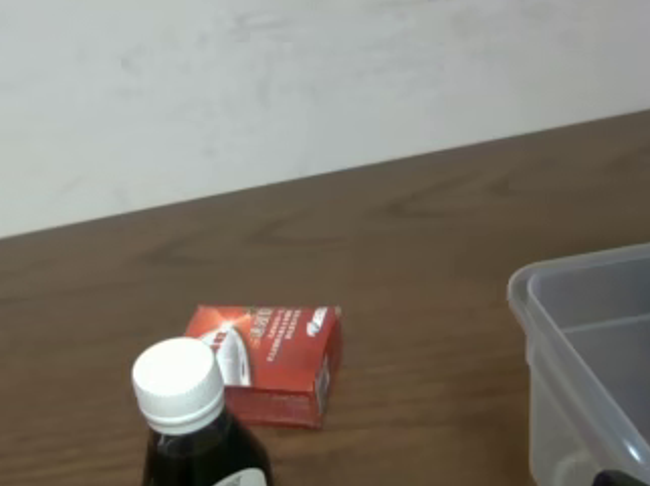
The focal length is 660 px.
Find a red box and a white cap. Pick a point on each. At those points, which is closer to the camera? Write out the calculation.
Red box: at (275, 343), depth ≈ 35.0 cm
White cap: at (176, 370), depth ≈ 22.1 cm
Depths: 22.1 < 35.0
Closer to the camera: white cap
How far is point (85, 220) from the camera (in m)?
0.609
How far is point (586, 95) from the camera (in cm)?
60.5
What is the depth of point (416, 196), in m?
0.547
